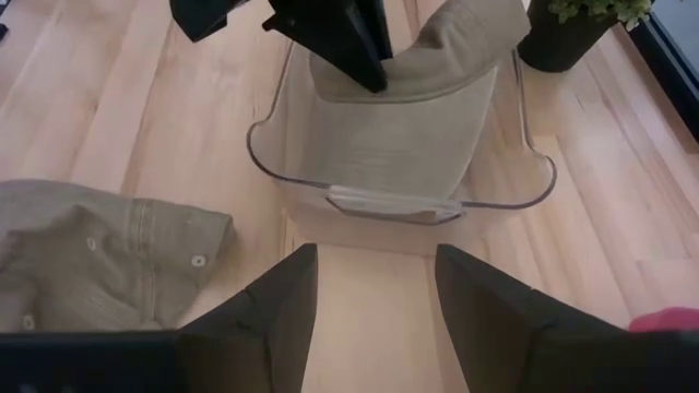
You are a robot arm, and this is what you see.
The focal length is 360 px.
If I exchange the positions of the tan hat at (x=107, y=254) and the potted plant at (x=559, y=15), which way does the potted plant at (x=559, y=15) travel in this photo, right or left? Answer: Left
When pixel columns are numbered from the left, which object has the smaller column index, the tan hat at (x=107, y=254) or the potted plant at (x=559, y=15)? Answer: The tan hat
In a Cartesian frame with y pointing up over the image, would subtracting the y of the potted plant at (x=559, y=15) from the y of the tan hat at (x=107, y=254) give a positive or negative number? Answer: Negative
